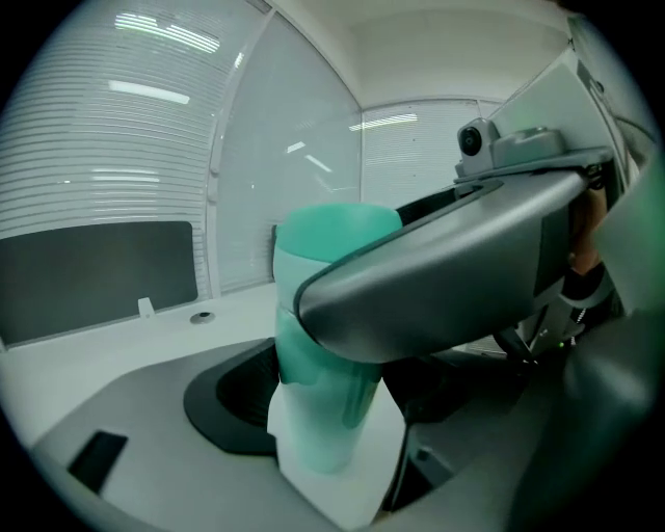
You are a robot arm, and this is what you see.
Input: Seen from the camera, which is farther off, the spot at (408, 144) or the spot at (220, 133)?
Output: the spot at (408, 144)
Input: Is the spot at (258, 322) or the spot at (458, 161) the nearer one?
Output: the spot at (258, 322)
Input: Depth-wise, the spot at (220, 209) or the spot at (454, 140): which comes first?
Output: the spot at (220, 209)
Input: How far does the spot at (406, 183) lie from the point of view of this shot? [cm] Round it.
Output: 122cm
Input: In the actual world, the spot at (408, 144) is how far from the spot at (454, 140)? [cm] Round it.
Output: 41cm
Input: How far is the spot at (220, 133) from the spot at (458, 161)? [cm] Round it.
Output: 160cm
